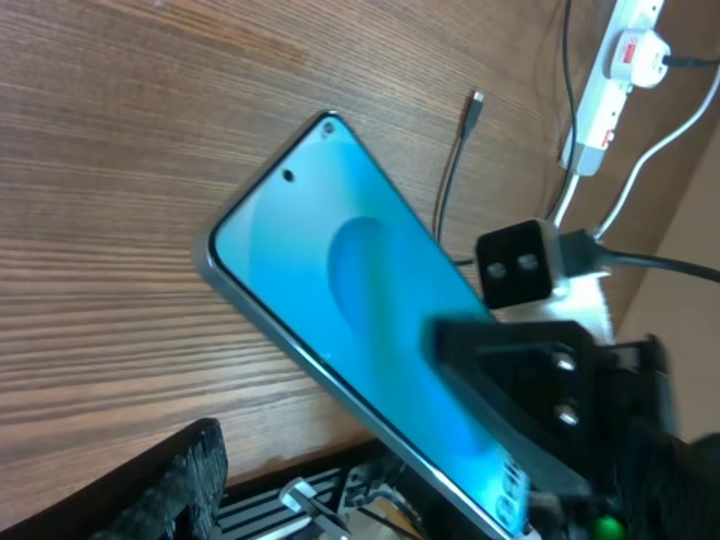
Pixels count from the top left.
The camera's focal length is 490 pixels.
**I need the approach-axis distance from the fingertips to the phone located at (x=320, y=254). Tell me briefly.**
Close to 4.9 cm.

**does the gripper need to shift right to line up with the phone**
No

